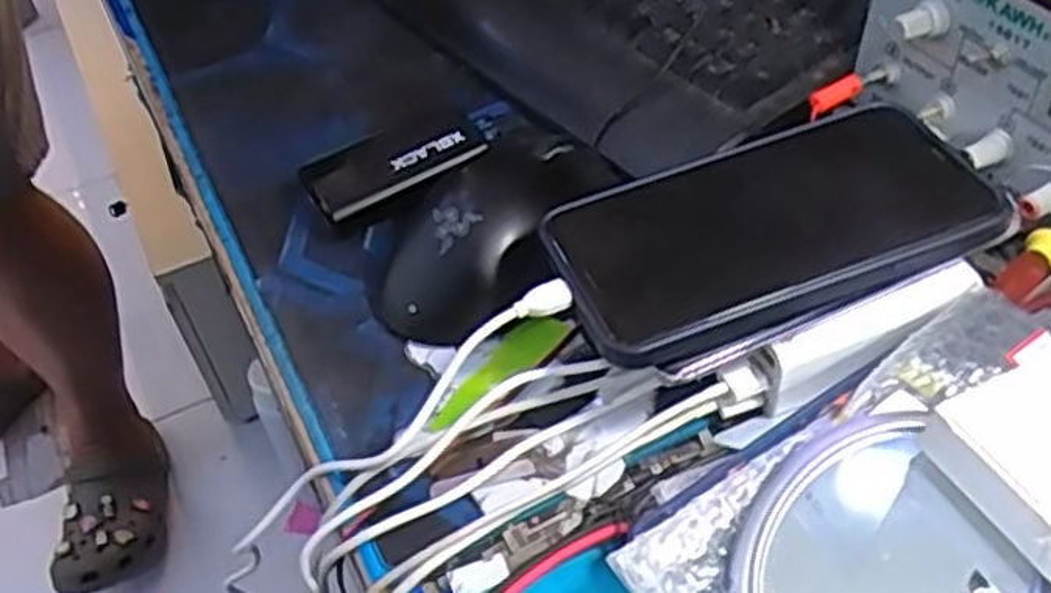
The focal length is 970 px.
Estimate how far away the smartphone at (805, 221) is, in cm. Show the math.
Edges: (573, 302), (964, 160)
True size across the view: about 15.5 cm
Size in pixels = sqrt((964 - 573)^2 + (302 - 160)^2) = 416 px
Depth = focal length * true size / size in pixels = 970 * 15.5 / 416 = 36.1 cm
